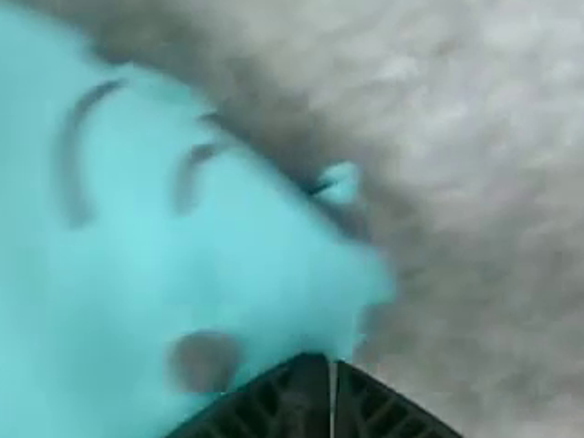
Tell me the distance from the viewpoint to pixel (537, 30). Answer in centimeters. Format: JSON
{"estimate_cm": 12.0}
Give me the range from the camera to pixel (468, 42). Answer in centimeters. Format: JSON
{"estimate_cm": 12.1}
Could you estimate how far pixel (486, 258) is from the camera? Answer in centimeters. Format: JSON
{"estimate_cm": 12.8}
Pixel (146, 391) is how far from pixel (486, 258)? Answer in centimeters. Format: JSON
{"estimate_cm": 5.6}
